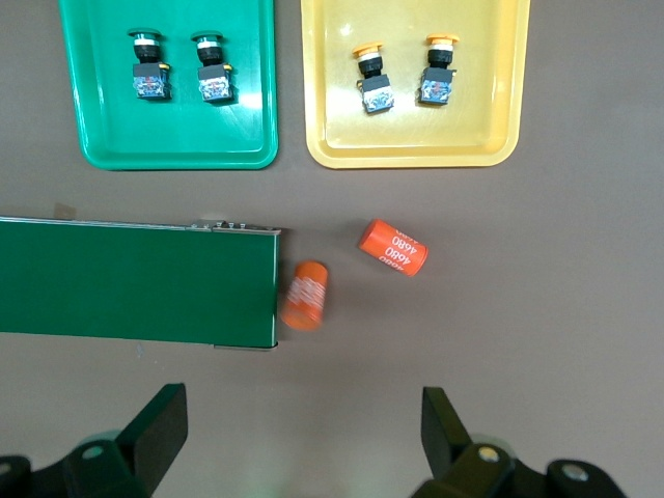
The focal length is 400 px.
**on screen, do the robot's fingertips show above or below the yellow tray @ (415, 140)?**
Below.

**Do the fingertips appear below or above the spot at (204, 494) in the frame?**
Above.

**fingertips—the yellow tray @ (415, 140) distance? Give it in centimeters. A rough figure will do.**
43 cm.

